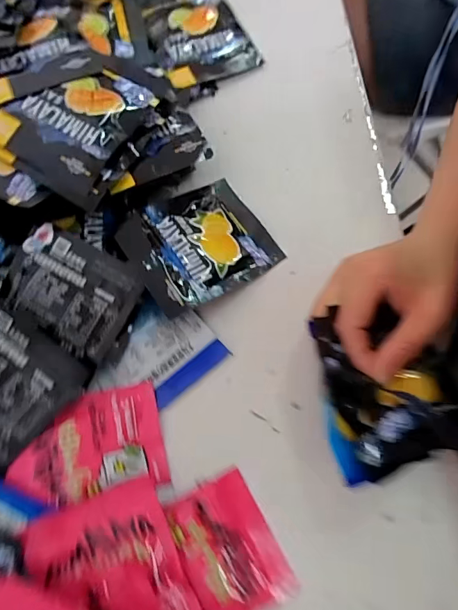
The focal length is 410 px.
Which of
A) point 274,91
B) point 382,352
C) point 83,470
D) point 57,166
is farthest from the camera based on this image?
point 274,91

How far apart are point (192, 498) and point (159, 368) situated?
9.5 cm

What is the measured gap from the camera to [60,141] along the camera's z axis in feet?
1.003

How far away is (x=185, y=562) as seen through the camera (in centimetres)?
24.4

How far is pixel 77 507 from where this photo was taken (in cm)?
25.7

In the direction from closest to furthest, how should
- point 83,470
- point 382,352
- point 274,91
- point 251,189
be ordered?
point 382,352 → point 83,470 → point 251,189 → point 274,91

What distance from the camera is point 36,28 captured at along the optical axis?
13.84 inches

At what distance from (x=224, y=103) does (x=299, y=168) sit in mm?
89

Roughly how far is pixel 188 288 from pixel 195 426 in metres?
0.100

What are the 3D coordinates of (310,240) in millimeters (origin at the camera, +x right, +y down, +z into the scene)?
(66, -49, 333)

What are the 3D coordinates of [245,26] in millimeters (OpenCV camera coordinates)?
(17, -246, 409)

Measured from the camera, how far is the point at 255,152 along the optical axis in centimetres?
36.6

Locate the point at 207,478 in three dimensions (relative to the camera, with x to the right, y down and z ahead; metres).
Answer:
(-0.015, 0.122, 0.272)

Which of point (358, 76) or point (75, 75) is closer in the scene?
point (75, 75)

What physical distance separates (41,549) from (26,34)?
365mm

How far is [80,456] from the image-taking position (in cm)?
27.3

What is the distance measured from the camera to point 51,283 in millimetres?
298

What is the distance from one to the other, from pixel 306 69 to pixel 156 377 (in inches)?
11.98

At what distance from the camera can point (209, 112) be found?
1.238ft

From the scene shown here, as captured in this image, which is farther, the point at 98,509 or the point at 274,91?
the point at 274,91

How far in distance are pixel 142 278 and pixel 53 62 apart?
168 millimetres

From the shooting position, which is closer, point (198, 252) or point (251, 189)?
point (198, 252)

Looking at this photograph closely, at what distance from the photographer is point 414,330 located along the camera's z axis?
0.240m
